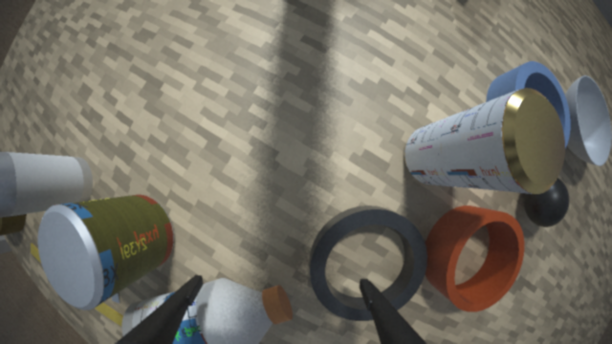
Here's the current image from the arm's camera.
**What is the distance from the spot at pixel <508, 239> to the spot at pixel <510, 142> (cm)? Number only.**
16.2

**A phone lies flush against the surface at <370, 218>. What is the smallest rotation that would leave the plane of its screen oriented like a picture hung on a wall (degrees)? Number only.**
90

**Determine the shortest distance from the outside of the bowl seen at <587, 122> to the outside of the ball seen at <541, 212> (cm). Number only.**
5.3

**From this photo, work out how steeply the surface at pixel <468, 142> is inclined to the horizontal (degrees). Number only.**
90

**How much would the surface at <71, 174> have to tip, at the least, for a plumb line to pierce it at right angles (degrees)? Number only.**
90

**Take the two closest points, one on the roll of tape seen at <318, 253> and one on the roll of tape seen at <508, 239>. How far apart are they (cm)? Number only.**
0.7

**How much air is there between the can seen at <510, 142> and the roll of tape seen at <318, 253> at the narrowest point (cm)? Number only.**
3.5

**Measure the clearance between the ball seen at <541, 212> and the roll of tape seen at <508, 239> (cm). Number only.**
3.8

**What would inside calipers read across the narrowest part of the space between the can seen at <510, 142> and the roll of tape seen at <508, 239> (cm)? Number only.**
3.1

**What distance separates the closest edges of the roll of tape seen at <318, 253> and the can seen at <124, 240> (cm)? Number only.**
12.7

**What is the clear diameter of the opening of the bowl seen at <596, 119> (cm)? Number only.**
11.0

